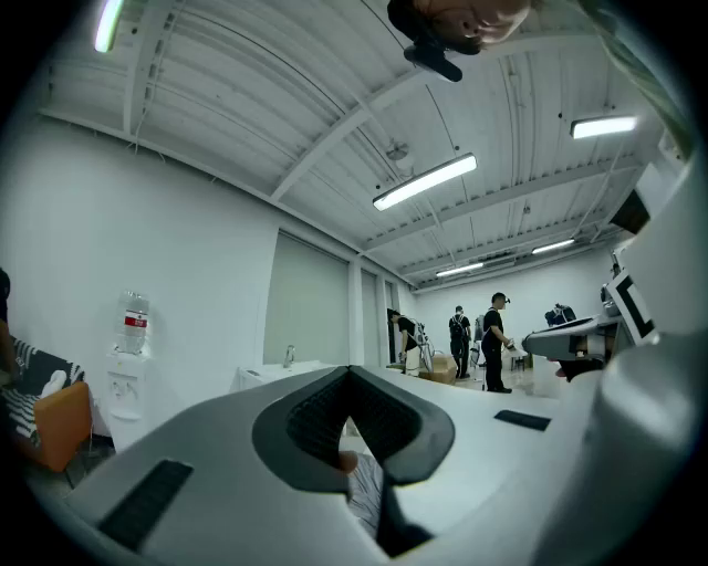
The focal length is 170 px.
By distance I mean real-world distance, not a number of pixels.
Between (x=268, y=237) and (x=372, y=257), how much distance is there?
1999mm

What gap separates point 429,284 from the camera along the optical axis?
453.9 cm

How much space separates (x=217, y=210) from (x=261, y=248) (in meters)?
0.63

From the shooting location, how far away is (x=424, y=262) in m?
3.79

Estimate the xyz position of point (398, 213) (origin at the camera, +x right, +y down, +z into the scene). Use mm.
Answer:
(712, -1065, 2315)

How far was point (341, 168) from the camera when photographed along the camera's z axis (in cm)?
160.9

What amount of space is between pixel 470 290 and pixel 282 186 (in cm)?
479.1

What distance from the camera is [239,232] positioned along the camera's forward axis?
1.55m

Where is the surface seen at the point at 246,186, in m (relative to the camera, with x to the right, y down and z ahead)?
(-1.155, -1.097, 1.502)

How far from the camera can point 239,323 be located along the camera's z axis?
1.40 meters

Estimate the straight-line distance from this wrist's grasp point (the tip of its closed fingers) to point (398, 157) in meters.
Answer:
1.59

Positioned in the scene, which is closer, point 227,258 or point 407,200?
point 227,258

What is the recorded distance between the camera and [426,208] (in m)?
2.17

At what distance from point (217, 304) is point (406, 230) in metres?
2.68

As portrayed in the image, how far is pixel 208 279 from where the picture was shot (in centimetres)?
124.6

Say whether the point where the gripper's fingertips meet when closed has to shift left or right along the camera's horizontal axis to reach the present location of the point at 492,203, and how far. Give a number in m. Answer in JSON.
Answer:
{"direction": "right", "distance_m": 1.928}

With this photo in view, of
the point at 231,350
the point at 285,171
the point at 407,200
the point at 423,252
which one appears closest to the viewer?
the point at 231,350

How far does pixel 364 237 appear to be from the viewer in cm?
290.5

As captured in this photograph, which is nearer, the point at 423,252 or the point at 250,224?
the point at 250,224

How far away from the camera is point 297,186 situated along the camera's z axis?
1.79 m

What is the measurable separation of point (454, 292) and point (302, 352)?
418.6cm

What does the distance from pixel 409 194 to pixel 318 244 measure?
4.983ft

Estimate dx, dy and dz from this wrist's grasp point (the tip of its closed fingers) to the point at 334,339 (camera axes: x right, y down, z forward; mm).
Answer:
(-259, 794, 2385)

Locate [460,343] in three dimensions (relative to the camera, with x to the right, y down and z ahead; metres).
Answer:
(2.320, 1.229, 3.046)

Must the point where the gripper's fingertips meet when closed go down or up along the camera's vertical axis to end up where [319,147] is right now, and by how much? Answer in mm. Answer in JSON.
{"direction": "up", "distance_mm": 1250}

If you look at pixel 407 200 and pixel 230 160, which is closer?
pixel 230 160

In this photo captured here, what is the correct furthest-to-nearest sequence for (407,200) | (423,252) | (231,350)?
(423,252), (407,200), (231,350)
